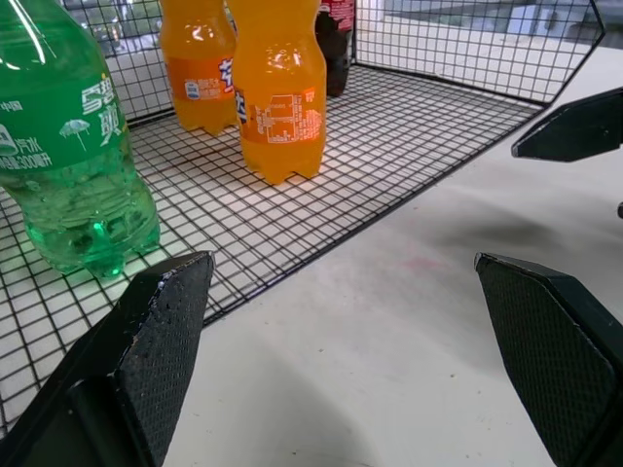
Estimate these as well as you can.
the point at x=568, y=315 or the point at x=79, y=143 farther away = The point at x=79, y=143.
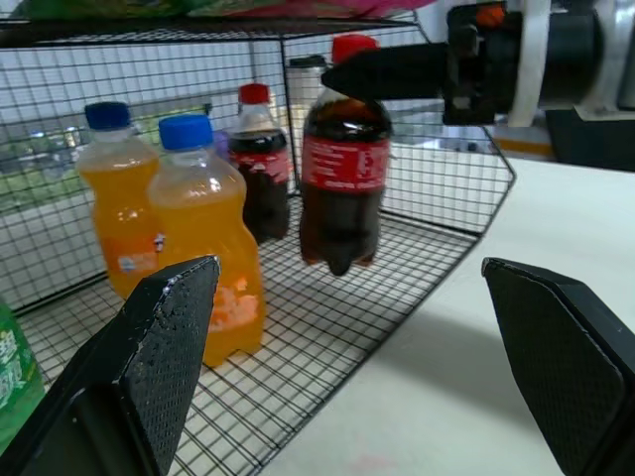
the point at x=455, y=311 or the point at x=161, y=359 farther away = The point at x=455, y=311.
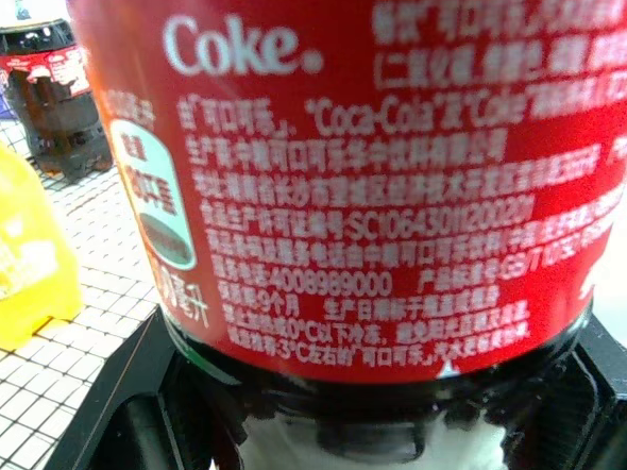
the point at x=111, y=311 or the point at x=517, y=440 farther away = The point at x=111, y=311.
